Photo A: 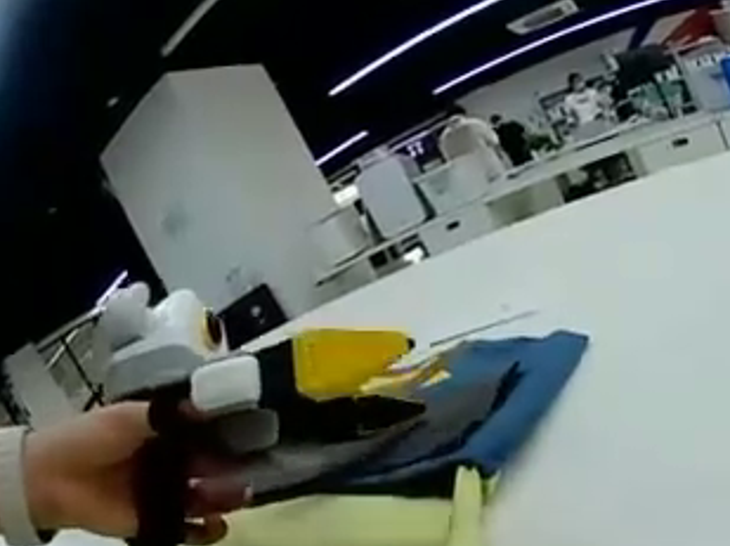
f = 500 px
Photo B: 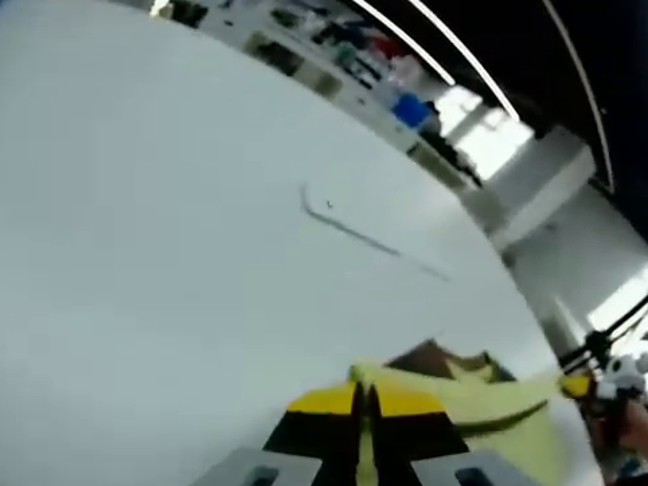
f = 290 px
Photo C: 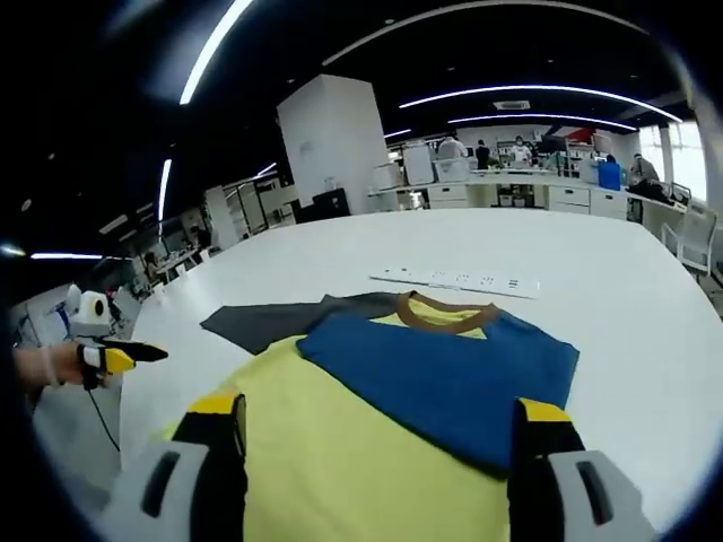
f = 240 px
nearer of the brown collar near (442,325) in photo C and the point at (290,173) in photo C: the brown collar near (442,325) in photo C
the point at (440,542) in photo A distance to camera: 18.8 cm
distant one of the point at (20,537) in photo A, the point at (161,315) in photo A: the point at (161,315) in photo A
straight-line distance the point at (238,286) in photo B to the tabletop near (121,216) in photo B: 8.8 cm
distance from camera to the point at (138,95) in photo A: 318.6 cm
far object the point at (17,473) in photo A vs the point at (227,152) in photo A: the point at (227,152) in photo A
